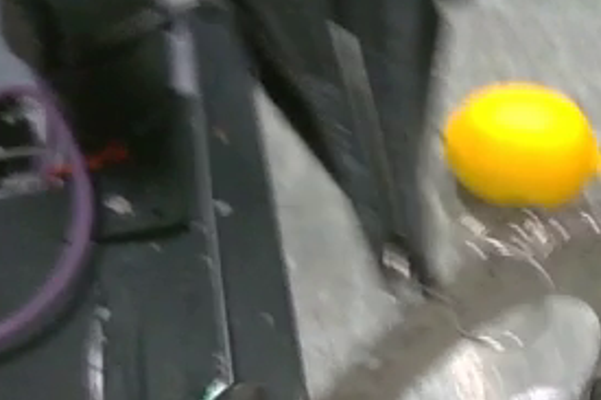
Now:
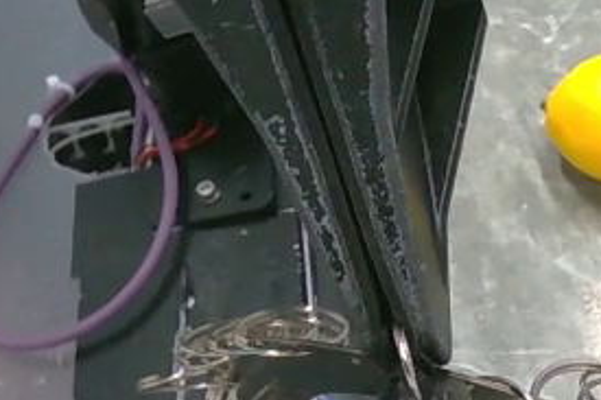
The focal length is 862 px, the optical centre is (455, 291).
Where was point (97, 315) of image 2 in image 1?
[9, 324]
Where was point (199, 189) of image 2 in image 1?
[112, 205]
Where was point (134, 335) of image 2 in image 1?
[46, 344]
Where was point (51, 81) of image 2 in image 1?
out of view
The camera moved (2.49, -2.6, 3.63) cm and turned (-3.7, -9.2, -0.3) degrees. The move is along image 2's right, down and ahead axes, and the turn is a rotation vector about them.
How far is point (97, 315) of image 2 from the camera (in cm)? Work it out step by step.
Match in image 1: (9, 324)
Lens distortion: small
Corrected for the turn = (9, 324) rotated by (3.7, 9.2, 0.3) degrees = (172, 266)
Shift in x = 172 - 97 = 75 px
Pixels from centre = 172 - 455 = -283 px
Depth = (focal length × move right - pixels from centre × move ahead) / shift = (862 × 2.49 - (-283) × 3.63) / 75 = (2146.38 - (-1027.29)) / 75 = 3173.67 / 75 = 42.3 cm
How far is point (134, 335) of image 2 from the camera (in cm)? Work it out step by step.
Match in image 1: (46, 344)
Lens distortion: small
Corrected for the turn = (46, 344) rotated by (3.7, 9.2, 0.3) degrees = (205, 285)
Shift in x = 205 - 134 = 71 px
Pixels from centre = 205 - 455 = -250 px
Depth = (focal length × move right - pixels from centre × move ahead) / shift = (862 × 2.49 - (-250) × 3.63) / 71 = (2146.38 - (-907.5)) / 71 = 3053.88 / 71 = 43.0 cm
